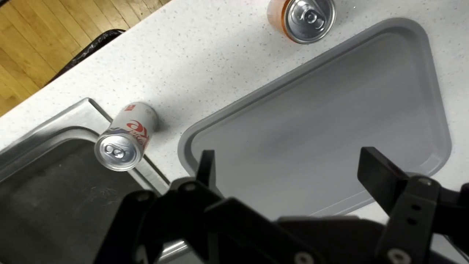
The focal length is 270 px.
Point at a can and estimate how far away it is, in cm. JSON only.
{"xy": [121, 144], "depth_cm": 32.4}
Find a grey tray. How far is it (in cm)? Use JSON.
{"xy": [357, 100], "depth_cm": 42.8}
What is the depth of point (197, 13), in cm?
36.1
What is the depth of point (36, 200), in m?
0.622
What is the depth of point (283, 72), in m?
0.403
